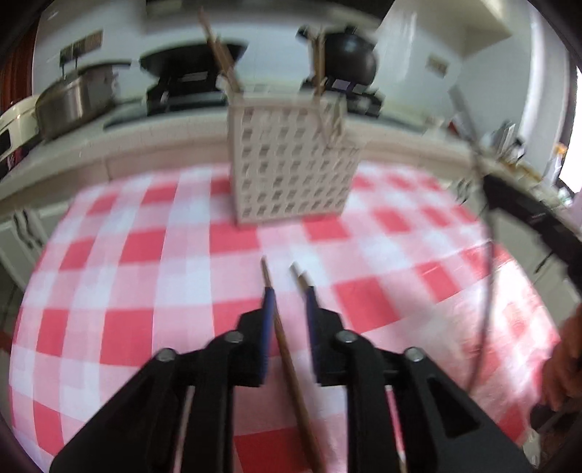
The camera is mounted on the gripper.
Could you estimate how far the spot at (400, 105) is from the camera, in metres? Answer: The camera is 0.939 m from the spot at (400, 105).
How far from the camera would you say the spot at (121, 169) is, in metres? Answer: It's about 0.325 m away.
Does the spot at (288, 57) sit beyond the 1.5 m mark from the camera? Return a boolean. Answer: False
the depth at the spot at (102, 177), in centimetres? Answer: 31.8 cm or so.
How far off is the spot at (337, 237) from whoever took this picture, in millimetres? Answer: Approximately 270 mm.
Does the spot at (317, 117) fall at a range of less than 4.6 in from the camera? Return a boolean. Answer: False
